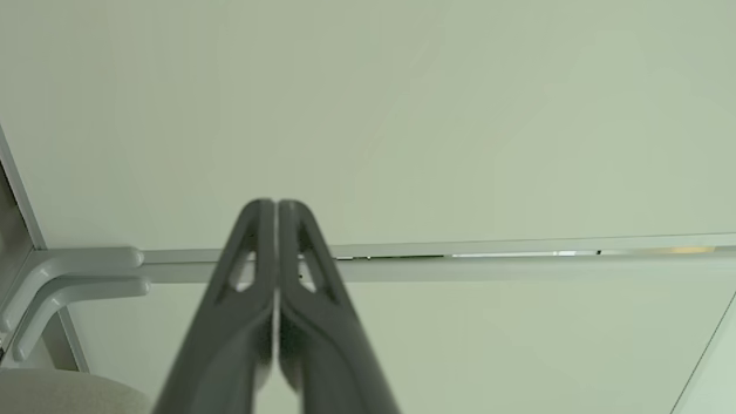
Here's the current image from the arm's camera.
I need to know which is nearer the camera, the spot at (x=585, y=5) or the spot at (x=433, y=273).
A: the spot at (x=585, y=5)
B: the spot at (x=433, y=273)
A: the spot at (x=585, y=5)
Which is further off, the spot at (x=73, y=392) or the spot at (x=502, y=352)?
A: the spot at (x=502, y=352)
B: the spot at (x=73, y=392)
A: the spot at (x=502, y=352)
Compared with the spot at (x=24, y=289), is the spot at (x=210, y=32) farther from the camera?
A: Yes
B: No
B: No
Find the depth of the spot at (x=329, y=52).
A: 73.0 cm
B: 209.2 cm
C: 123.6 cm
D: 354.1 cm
A: 73.0 cm
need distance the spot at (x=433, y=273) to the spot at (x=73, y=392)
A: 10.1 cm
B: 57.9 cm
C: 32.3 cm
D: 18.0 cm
B: 57.9 cm
